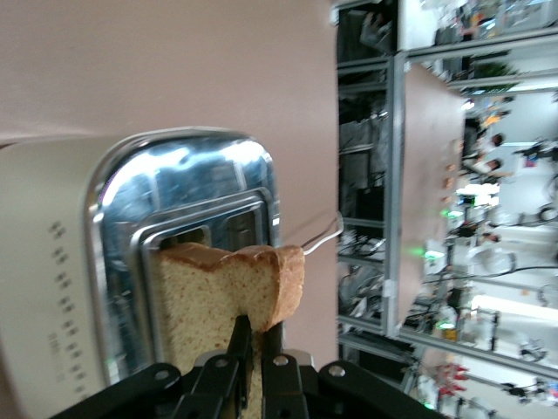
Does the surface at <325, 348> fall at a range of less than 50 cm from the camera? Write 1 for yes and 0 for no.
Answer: 0
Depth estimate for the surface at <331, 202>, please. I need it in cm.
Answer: 76.2 cm
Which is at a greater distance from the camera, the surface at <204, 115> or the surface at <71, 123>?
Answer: the surface at <204, 115>
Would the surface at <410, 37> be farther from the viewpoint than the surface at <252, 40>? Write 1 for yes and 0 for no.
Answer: 1
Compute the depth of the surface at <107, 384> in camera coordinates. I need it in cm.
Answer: 16.2 cm
